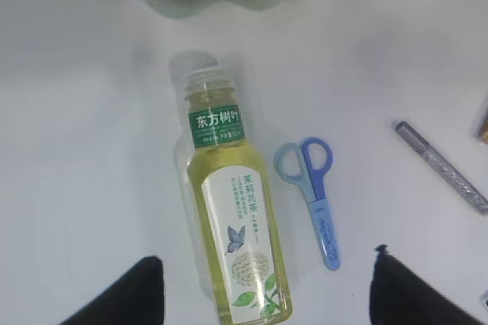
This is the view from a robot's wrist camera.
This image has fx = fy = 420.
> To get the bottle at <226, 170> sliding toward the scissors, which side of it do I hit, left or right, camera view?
Left.
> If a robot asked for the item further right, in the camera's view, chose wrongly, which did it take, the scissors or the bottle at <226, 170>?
The bottle.
